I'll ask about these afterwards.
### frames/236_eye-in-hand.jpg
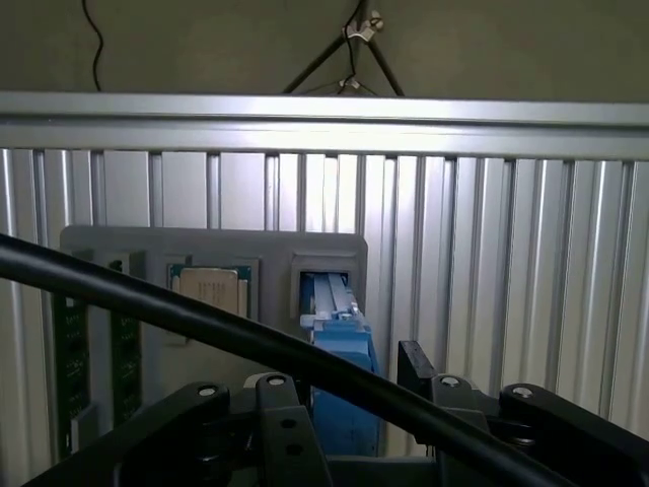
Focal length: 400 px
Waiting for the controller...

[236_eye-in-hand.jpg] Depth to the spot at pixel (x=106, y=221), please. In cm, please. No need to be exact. 27 cm.
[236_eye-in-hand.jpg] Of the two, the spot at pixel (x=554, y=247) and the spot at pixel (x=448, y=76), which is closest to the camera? The spot at pixel (x=554, y=247).
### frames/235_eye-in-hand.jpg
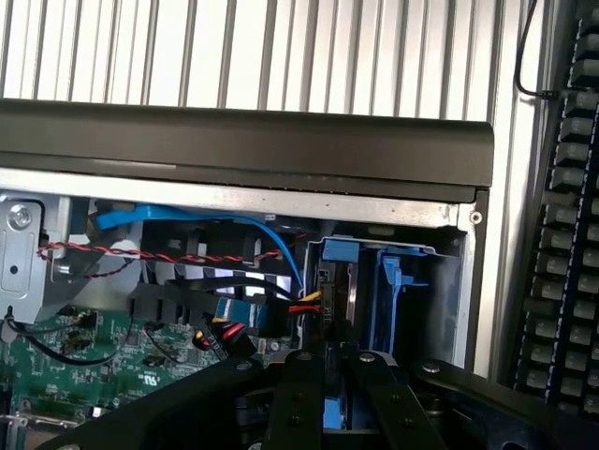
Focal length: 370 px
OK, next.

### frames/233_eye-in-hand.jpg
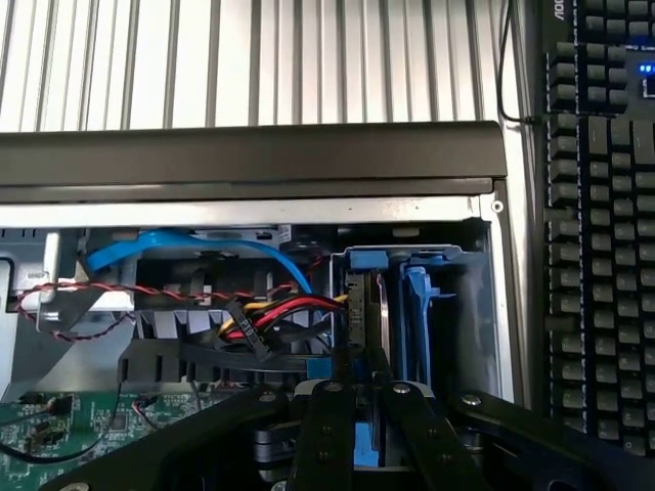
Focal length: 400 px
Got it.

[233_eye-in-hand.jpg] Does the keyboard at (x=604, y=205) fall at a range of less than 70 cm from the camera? Yes.
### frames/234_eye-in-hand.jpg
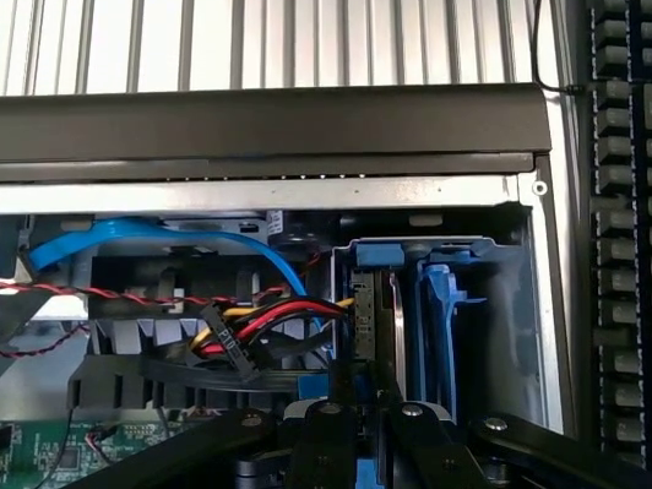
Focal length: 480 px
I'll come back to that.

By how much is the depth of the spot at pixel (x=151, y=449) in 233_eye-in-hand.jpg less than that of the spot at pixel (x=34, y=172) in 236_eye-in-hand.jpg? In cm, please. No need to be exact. 19 cm.
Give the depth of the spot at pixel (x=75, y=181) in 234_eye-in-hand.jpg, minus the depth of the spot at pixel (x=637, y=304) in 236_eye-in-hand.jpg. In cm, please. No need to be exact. -11 cm.
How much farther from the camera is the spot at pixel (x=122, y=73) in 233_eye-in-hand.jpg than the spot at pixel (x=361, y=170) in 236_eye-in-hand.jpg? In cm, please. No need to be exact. 11 cm.
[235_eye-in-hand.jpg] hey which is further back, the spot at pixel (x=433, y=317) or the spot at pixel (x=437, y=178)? The spot at pixel (x=433, y=317).
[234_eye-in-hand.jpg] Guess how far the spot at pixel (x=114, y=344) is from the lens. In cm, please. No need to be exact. 23 cm.
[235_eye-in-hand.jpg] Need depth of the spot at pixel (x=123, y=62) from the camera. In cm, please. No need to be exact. 37 cm.
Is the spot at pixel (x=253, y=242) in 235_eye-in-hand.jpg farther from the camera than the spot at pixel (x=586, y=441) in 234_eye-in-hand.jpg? No.
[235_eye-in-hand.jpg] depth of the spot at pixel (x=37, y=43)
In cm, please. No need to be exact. 38 cm.
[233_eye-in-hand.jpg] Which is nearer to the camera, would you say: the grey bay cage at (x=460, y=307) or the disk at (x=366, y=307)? The disk.
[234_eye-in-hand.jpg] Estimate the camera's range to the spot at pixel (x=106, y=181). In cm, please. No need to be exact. 17 cm.
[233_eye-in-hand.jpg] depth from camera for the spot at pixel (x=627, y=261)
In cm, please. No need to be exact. 30 cm.
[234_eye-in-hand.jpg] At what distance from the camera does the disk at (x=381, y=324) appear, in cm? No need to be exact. 17 cm.
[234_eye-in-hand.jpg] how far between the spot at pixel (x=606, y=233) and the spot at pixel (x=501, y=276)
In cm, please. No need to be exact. 15 cm.
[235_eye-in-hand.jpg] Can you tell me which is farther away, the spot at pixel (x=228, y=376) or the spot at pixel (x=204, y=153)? The spot at pixel (x=204, y=153).
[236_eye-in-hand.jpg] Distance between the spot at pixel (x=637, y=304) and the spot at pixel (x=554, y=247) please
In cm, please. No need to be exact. 7 cm.
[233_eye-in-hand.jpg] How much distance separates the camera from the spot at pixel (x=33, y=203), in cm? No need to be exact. 18 cm.
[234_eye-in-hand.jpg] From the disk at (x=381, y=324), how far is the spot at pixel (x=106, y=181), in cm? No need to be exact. 11 cm.
